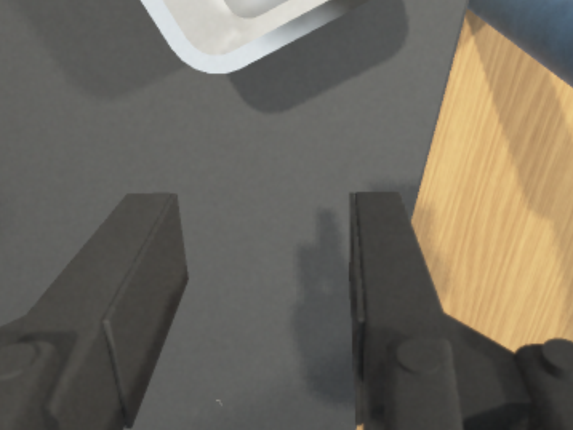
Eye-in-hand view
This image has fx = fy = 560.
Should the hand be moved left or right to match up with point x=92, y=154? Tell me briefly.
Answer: For point x=92, y=154, it's left.
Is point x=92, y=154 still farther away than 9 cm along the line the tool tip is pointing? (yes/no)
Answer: yes
